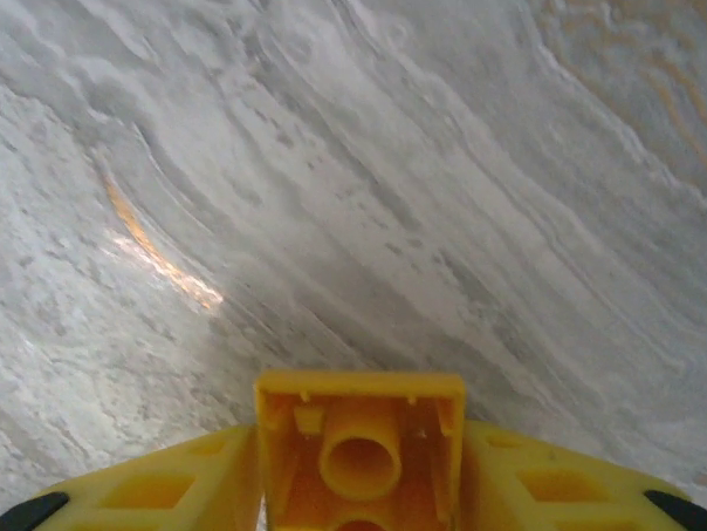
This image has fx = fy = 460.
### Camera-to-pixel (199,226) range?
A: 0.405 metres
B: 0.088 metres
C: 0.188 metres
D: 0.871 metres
B

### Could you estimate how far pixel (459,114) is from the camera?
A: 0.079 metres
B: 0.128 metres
A

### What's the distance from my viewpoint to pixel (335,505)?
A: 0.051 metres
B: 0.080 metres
B

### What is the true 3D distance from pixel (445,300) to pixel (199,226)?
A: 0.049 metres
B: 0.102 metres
A

